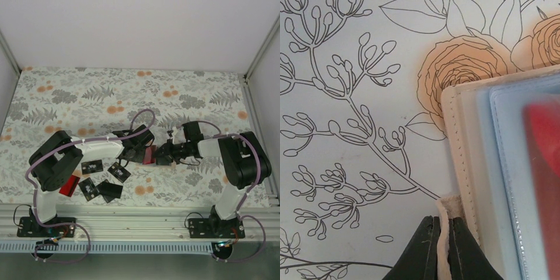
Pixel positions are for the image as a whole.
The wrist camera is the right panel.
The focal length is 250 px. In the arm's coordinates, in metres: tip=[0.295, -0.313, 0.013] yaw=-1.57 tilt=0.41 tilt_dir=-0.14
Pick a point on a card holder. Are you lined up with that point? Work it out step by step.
Card holder: pixel (469, 146)
Where the gripper would land: (443, 225)
Error right in the picture: about 0.010 m
Error up in the picture: about 0.031 m
Picture right, in the arm's axes = (cos(yaw), sin(yaw)) = (cos(-1.57), sin(-1.57)) = (0.001, -1.000)
Picture up, in the arm's axes = (-sin(yaw), cos(yaw)) = (1.000, 0.001)
Move = error right * picture right + error up * picture up = 0.010 * (0.001, -1.000) + 0.031 * (1.000, 0.001) = (0.031, -0.010) m
Target = tip + move = (0.295, -0.313) + (0.031, -0.010) = (0.326, -0.323) m
Distance to move = sqrt(0.031^2 + (-0.010)^2) = 0.033 m
Lined up (within 0.02 m)? 0.033 >= 0.02, so no
